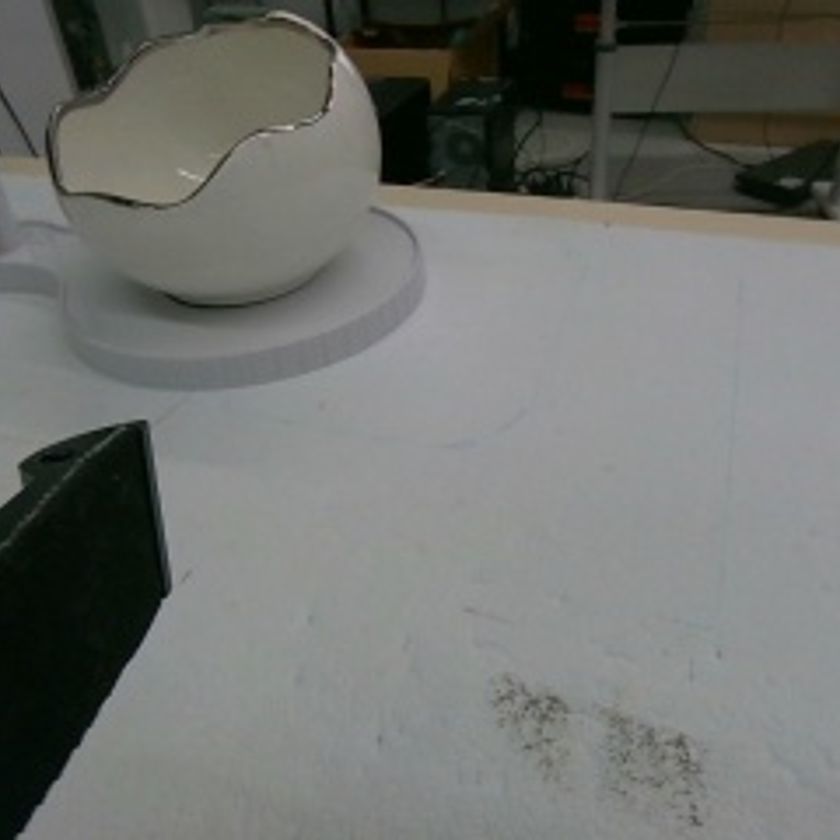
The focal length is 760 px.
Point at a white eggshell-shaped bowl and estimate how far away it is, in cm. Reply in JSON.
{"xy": [169, 162], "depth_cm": 35.6}
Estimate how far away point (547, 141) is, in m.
2.42
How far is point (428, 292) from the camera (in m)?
0.36
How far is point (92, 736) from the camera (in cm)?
18.4
